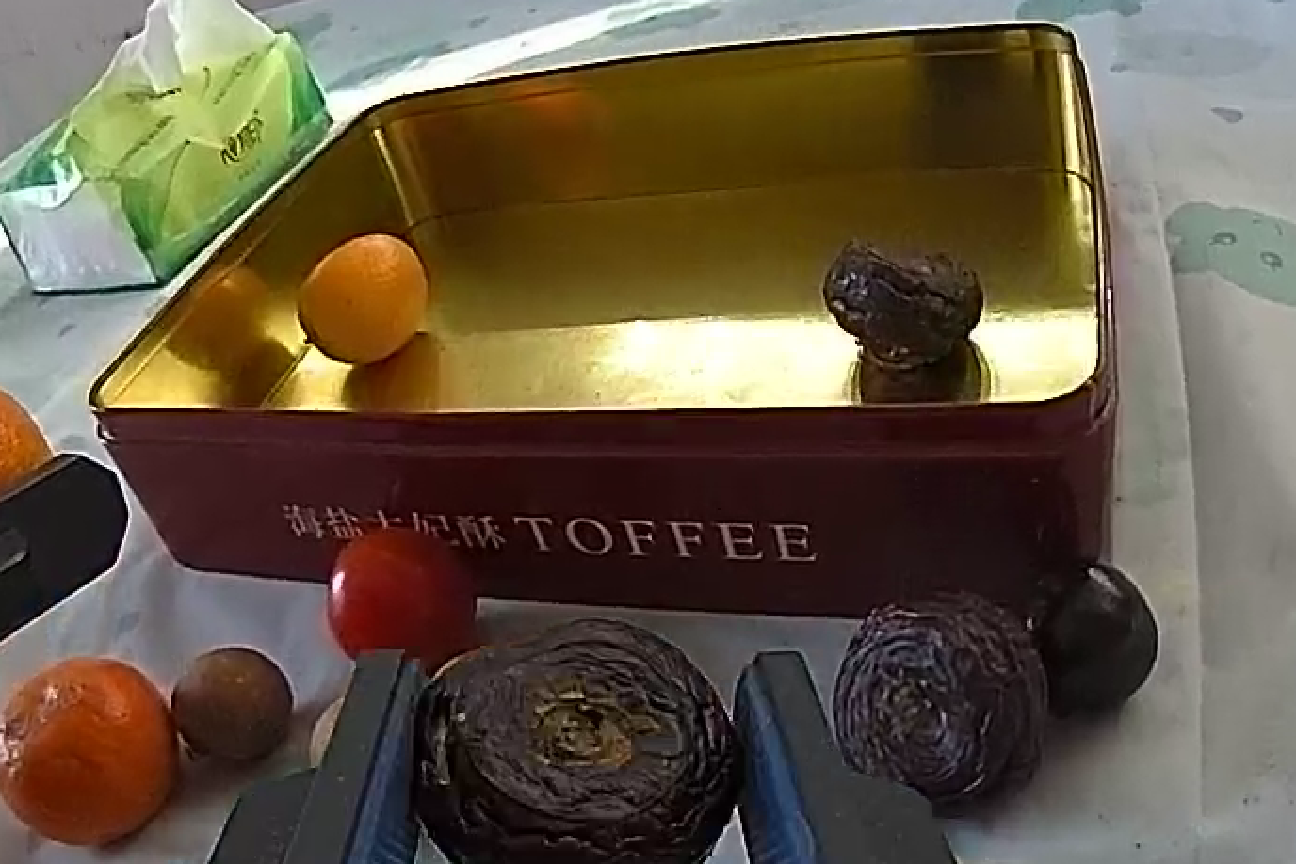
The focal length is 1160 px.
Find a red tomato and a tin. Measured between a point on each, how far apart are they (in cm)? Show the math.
Red tomato: pixel (404, 593), depth ≈ 22.8 cm
Tin: pixel (588, 514), depth ≈ 22.6 cm
Difference in the image plane ≈ 4.0 cm
Depth difference = 22.8 − 22.6 = 0.2 cm
Straight-line distance = √(difference in the image plane² + depth difference²) = √(4.0² + 0.2²) = 4.0 cm
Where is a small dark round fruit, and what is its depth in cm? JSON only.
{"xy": [1101, 631], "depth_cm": 17.8}
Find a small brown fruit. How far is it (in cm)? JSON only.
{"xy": [230, 703], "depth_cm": 22.3}
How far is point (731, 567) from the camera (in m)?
0.223
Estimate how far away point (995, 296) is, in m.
0.291
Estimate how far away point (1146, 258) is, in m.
0.282
